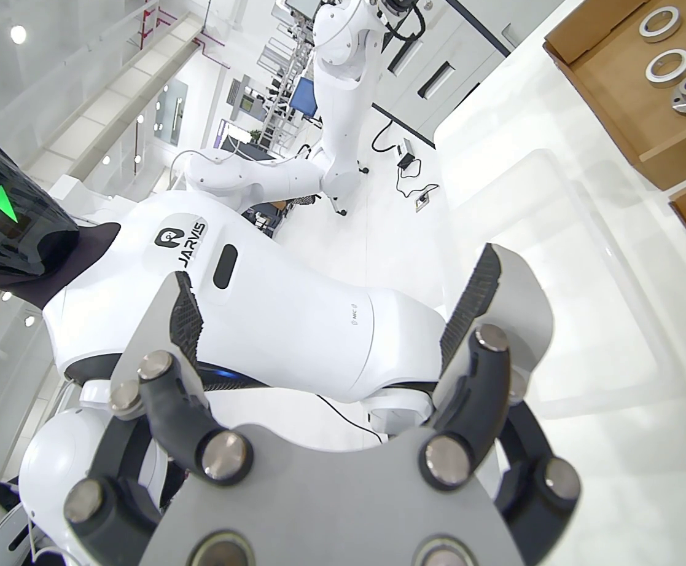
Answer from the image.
Relative to the spot at pixel x=401, y=217, how far back does the spot at pixel x=123, y=158 sit?
=> approx. 2.85 metres
Is the spot at pixel x=583, y=422 nearer the camera than the spot at pixel x=23, y=160 is?
=> yes
Depth reading at the spot at pixel x=84, y=35?
=> approx. 3.71 metres
Please compute the straight-line distance between the spot at pixel x=123, y=158 and the spot at pixel x=86, y=270.
=> approx. 6.27 metres
what is distance of the spot at pixel x=86, y=270 to the camera
=> approx. 0.37 metres
How long would a straight line from the spot at pixel x=401, y=217 to the spot at pixel x=583, y=422 be?
=> approx. 1.90 metres
